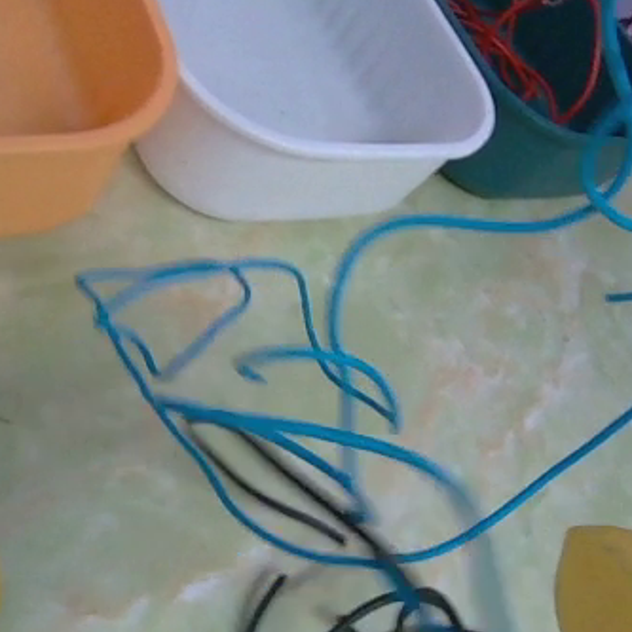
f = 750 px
Which lateral side of the fingertips, as seen in the photo, is the dark green plastic tray @ (515, 160) on?
right
The dark green plastic tray @ (515, 160) is the target. Which way does the white plastic tray @ (287, 55) have to move in the image to reach it, right or left?
right
To reach the dark green plastic tray @ (515, 160) in this image, which way should the white plastic tray @ (287, 55) go vertically?
down
Does a forward translation of 8 inches carry the gripper's fingertips past the point level with the dark green plastic tray @ (515, 160)? (Y/N)
N
